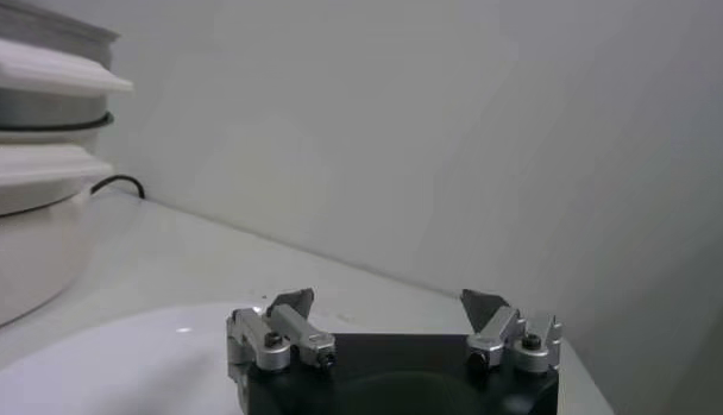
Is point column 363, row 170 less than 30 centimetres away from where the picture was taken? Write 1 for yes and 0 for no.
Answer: 0
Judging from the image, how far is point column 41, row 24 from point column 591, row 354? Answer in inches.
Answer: I get 25.1 inches.
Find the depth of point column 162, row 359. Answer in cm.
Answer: I'd say 27.2 centimetres.
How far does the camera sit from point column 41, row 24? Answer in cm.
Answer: 23.6 centimetres.
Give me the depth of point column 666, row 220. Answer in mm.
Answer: Approximately 456 millimetres.
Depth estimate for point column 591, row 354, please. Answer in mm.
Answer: Depth: 508 millimetres.
